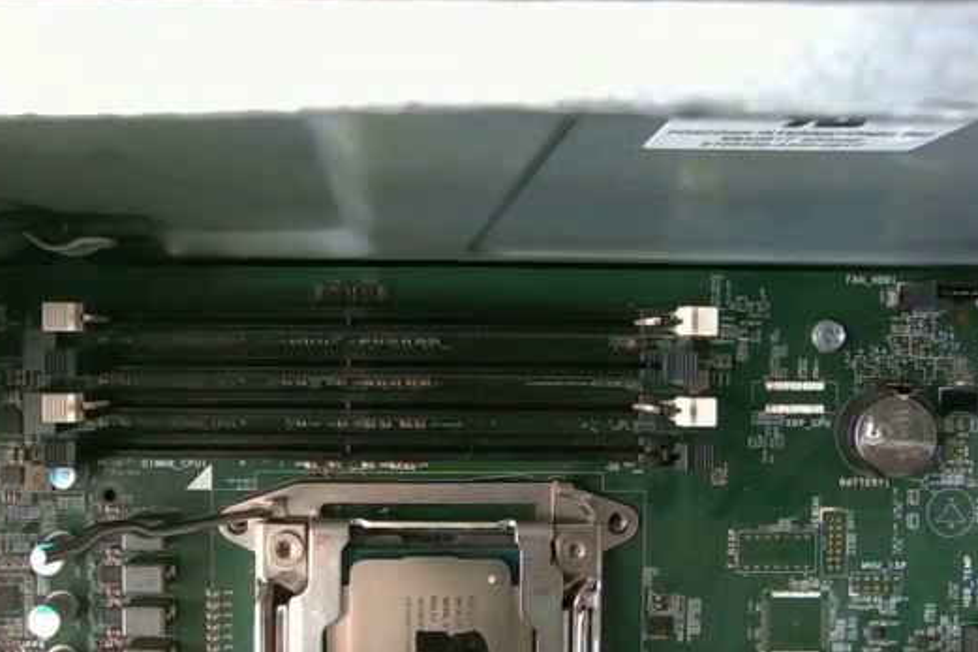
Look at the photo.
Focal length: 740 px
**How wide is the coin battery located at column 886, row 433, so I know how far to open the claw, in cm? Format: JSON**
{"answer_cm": 2.3}

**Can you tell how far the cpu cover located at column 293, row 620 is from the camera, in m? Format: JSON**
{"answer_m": 0.177}

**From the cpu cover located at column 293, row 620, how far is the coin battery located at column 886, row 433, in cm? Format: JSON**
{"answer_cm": 15.1}

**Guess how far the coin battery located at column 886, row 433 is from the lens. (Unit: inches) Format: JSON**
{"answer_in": 7.0}

